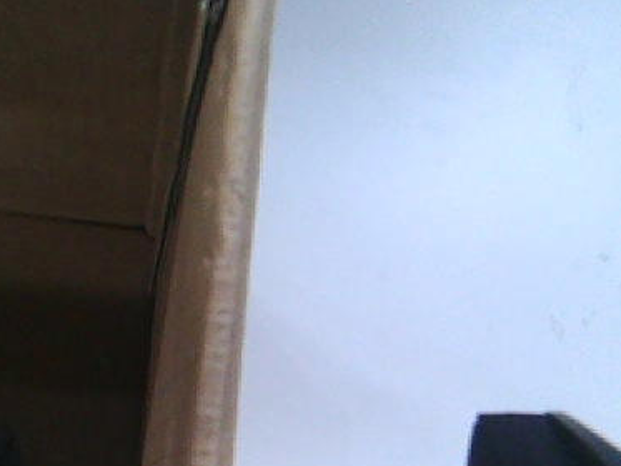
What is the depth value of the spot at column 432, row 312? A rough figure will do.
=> ~41 centimetres.
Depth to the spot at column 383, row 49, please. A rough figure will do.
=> ~45 centimetres.
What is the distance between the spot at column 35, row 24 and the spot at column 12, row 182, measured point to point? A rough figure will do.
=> ~12 centimetres.
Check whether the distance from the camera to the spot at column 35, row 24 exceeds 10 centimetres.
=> Yes.
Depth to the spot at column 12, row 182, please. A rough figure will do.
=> ~29 centimetres.
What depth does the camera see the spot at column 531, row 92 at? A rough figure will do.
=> ~46 centimetres.
